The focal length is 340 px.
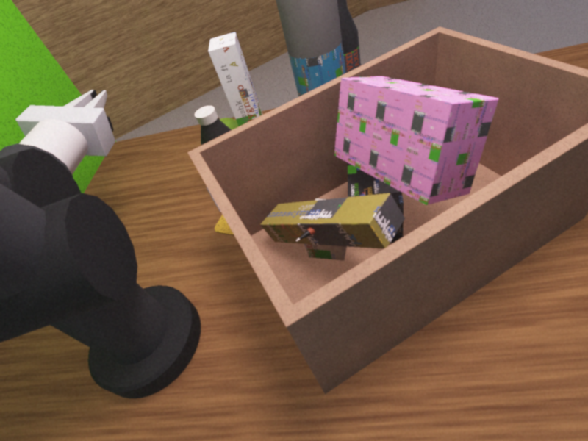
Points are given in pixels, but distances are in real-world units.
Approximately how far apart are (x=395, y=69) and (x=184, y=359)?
45.8 centimetres

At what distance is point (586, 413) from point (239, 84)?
574 mm

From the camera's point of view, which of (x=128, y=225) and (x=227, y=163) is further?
(x=128, y=225)

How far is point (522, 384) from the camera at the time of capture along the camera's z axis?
0.325 m

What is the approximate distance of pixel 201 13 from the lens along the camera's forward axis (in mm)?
2470

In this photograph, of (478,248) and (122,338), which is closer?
(478,248)

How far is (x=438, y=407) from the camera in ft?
1.077

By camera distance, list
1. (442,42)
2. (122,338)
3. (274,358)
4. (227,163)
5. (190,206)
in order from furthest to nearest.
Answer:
(190,206)
(442,42)
(227,163)
(274,358)
(122,338)

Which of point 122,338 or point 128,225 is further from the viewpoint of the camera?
point 128,225

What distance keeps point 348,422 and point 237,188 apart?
299mm

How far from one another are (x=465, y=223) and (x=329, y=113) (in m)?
0.251

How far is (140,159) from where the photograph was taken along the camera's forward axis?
74.6 centimetres

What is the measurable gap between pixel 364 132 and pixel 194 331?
0.310 meters

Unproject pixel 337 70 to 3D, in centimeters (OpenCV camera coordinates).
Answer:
(7.0, -24.1, 55.1)

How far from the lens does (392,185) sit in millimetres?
359

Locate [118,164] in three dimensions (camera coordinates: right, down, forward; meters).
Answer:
(-0.387, -0.124, 0.755)

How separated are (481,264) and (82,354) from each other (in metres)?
0.502

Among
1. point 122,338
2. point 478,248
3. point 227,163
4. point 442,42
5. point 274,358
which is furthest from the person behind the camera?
point 442,42

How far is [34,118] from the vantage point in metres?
0.441

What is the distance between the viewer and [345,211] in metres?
0.359

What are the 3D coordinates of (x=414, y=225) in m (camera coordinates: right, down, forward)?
(0.166, 0.007, 0.468)

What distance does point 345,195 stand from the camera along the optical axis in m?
0.535

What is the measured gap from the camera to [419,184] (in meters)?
0.327
